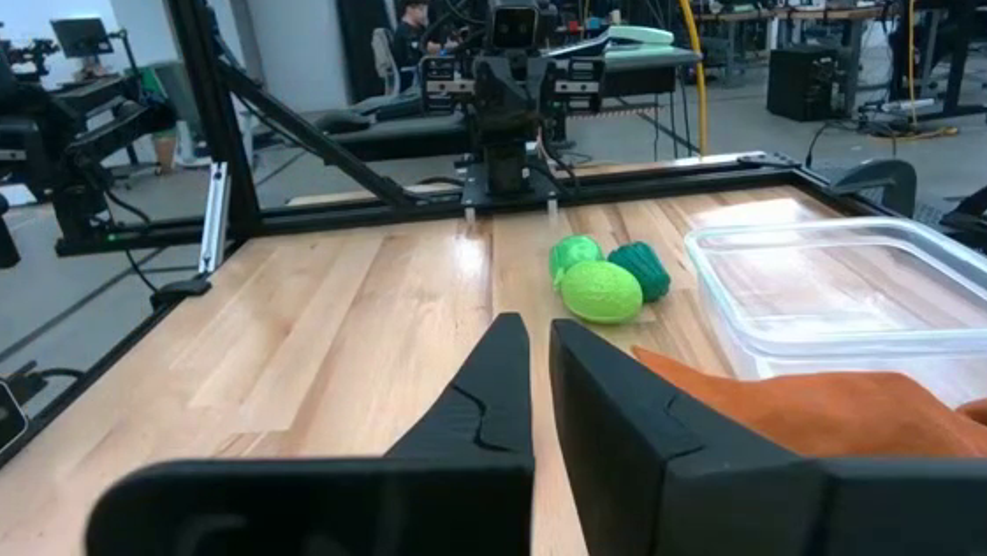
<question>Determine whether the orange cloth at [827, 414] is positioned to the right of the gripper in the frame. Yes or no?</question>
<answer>Yes</answer>
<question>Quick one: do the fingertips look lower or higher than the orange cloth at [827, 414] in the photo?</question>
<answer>Higher</answer>
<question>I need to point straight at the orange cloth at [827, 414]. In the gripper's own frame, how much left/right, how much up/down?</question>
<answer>15.3 centimetres to the right, then 11.0 centimetres down</answer>
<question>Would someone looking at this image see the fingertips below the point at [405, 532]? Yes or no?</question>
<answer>No</answer>
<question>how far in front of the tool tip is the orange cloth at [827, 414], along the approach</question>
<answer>12.3 centimetres</answer>
